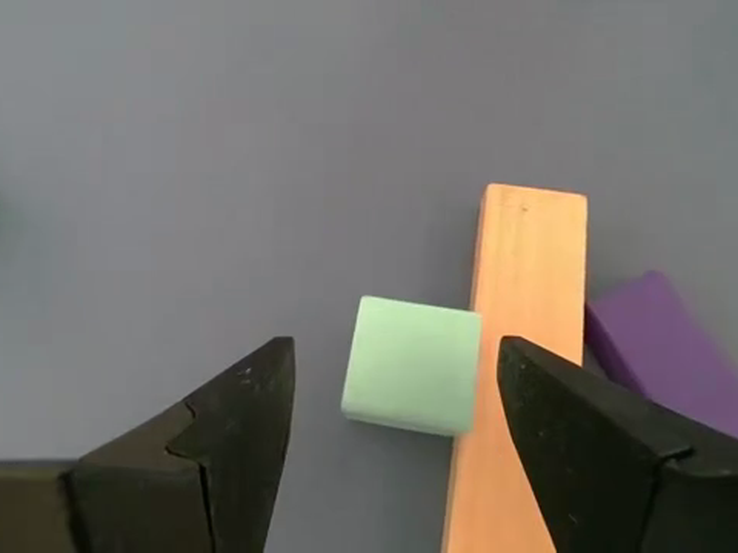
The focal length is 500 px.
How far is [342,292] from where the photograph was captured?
153mm

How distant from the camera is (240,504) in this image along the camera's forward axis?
7.0 cm

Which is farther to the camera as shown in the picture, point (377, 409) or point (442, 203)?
point (442, 203)

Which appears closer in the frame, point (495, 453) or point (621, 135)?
point (495, 453)

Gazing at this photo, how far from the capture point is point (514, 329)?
130mm

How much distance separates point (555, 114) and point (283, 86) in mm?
97

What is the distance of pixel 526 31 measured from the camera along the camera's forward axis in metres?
0.19

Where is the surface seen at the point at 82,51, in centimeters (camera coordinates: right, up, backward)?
(-11.3, 8.8, -19.1)

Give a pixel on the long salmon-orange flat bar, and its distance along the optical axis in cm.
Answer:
(529, 277), 13.6 cm

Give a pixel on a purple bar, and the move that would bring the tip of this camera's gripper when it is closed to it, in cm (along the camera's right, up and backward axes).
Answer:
(678, 361), offset (7.4, -0.2, -2.0)

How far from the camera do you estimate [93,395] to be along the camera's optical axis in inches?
5.68

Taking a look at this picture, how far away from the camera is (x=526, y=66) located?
181mm

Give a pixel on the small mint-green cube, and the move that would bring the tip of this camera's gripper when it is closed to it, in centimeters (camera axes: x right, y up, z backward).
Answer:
[412, 364], offset (0.4, 0.0, -0.5)

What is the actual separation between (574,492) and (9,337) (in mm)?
163

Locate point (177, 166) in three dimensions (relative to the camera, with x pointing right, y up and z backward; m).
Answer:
(-0.067, 0.038, -0.171)

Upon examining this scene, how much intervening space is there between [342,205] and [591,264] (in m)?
0.08

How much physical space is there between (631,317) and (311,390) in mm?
90

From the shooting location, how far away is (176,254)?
159 mm

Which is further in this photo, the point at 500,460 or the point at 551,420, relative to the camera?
the point at 500,460

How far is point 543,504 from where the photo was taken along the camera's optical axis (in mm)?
88
